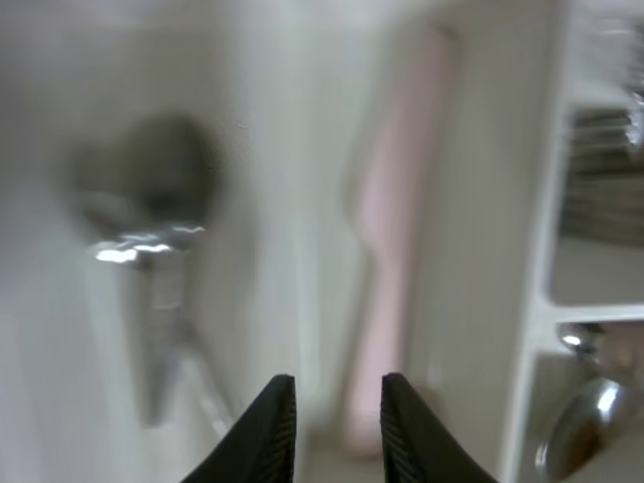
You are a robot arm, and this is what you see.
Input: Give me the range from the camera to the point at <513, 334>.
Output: Approximately 14.7 cm.
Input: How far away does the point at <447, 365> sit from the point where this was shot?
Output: Approximately 18.2 cm.
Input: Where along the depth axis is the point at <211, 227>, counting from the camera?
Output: Approximately 16.8 cm.
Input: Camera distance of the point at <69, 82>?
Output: Approximately 15.2 cm.
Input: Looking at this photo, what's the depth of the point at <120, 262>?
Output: Approximately 17.2 cm.
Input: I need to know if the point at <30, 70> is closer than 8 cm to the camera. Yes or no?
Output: No.
